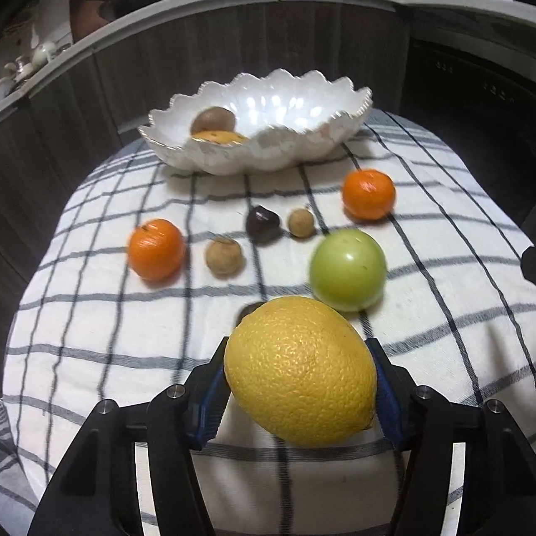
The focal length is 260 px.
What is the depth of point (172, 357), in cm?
14.4
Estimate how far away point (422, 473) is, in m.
0.041
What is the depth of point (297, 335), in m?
0.080
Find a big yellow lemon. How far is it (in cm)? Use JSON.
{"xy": [299, 369], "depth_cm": 7.4}
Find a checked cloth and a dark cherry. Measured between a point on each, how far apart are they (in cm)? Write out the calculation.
Checked cloth: pixel (459, 316), depth: about 15.6 cm
Dark cherry: pixel (264, 226), depth: about 18.8 cm
Offset in the image plane: about 15.5 cm
Depth offset = 18.8 - 15.6 = 3.2 cm
Total distance = sqrt(offset in the image plane^2 + depth offset^2) = sqrt(15.5^2 + 3.2^2) = 15.8 cm
